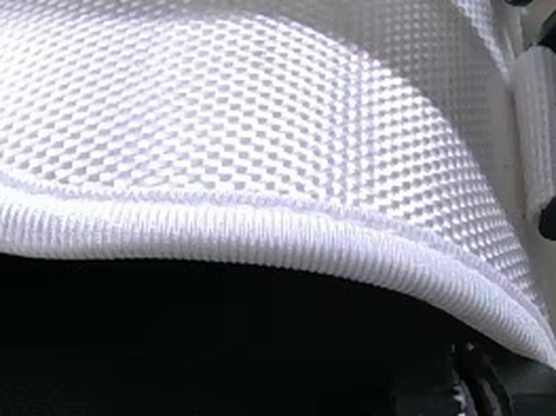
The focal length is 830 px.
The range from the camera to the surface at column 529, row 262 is 9 cm.
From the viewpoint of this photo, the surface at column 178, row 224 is 8 cm away.
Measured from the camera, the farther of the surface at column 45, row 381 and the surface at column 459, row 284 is the surface at column 45, row 381.
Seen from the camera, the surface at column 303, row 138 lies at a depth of 8 cm.
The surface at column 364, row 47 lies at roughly 10 cm from the camera.
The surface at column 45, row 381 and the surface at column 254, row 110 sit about 4 cm from each other.
